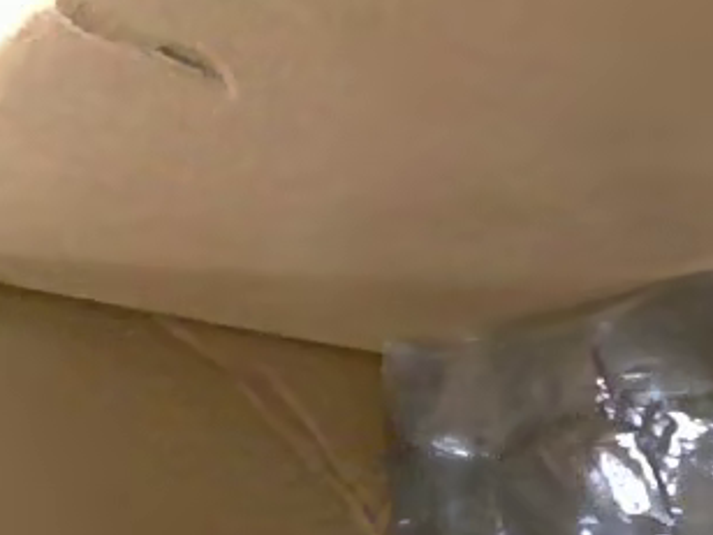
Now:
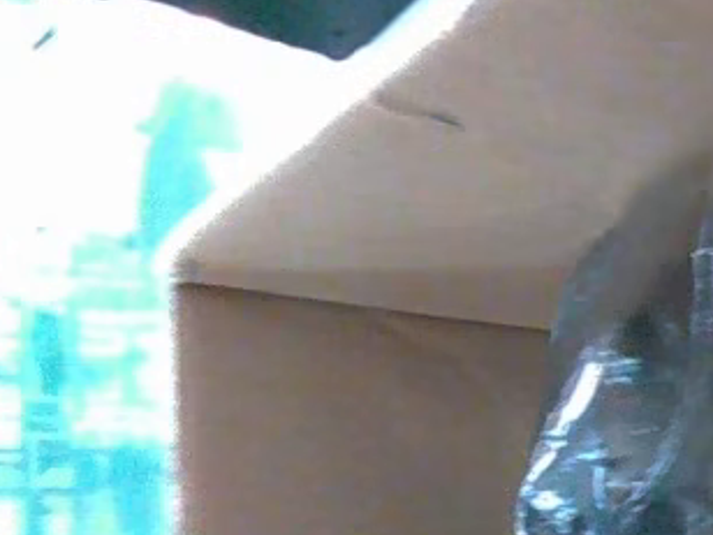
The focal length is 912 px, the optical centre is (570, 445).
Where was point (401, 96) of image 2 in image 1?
[101, 9]
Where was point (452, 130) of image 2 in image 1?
[196, 75]
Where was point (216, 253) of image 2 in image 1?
out of view
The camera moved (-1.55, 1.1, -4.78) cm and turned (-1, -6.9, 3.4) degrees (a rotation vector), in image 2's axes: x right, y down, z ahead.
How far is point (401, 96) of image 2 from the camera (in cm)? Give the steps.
In image 1: (101, 9)
Lens distortion: too large to triangulate
Depth by eye ~ 15.9 cm
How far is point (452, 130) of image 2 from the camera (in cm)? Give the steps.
In image 1: (196, 75)
Lens distortion: small
With the camera's turn undone = (196, 75) rotated by (1, 6.9, -3.4) degrees = (296, 91)
Parallax in x = 296 - 452 = -156 px
Pixels from centre = 296 - 570 = -274 px
Depth = (focal length * move right - pixels from centre * move ahead) / parallax = (912 * (-1.55) - (-274) * (-4.78)) / (-156) = (-1413.6 - 1309.72) / (-156) = -2723.32 / (-156) = 17.5 cm
